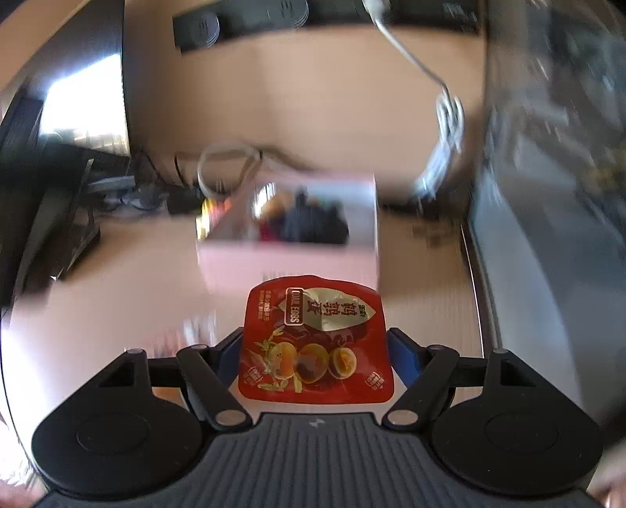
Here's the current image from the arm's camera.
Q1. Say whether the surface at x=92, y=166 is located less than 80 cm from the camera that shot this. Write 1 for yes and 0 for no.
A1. 1

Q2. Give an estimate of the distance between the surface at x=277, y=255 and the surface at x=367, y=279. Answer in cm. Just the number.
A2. 9.3

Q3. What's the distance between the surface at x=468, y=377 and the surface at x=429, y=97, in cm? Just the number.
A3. 40.4

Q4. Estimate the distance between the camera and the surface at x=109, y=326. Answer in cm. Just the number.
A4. 29.9

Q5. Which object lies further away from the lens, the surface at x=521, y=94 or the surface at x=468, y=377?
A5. surface at x=521, y=94

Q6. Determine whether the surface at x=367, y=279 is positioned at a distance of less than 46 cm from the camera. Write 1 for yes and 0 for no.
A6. 1

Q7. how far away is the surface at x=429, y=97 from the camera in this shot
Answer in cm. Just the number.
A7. 34.8

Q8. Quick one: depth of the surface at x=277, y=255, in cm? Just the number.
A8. 29.0

